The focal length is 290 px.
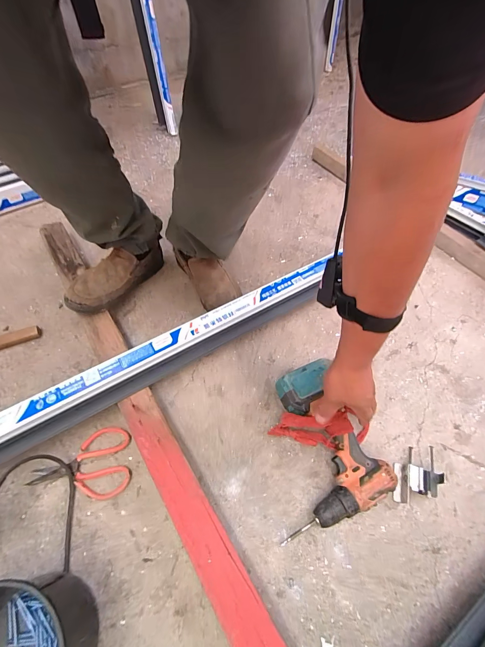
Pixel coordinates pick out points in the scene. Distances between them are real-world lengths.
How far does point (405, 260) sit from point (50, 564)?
68.8cm

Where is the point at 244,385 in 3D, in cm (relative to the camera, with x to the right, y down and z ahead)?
(0.4, 13.0, 59.8)

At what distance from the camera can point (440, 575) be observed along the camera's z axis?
46.3 cm

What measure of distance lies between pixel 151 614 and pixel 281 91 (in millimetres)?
762

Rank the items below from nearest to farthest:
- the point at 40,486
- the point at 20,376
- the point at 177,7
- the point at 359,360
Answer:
the point at 359,360 → the point at 40,486 → the point at 20,376 → the point at 177,7

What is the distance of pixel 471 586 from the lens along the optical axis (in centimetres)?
46.0

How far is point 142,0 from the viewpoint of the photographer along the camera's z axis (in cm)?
88.3

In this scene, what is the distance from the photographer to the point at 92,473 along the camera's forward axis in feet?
1.733

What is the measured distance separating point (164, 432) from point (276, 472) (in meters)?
0.217

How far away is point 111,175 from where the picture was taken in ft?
1.630

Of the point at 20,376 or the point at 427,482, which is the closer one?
the point at 427,482

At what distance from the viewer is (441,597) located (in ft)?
1.478

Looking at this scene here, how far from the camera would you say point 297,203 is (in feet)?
3.000

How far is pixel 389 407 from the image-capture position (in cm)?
57.5

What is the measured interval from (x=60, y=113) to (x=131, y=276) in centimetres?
31.6

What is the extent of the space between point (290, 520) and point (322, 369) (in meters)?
0.264

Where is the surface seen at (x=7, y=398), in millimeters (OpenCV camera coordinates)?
(-493, 157, 599)

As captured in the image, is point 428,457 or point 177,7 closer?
point 428,457

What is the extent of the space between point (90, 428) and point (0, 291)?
467 millimetres

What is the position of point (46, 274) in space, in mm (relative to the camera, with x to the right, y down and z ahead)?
(-519, -130, 754)

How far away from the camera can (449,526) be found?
0.488 metres

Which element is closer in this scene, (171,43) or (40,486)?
(40,486)

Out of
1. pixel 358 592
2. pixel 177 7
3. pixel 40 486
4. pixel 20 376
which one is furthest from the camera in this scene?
pixel 177 7
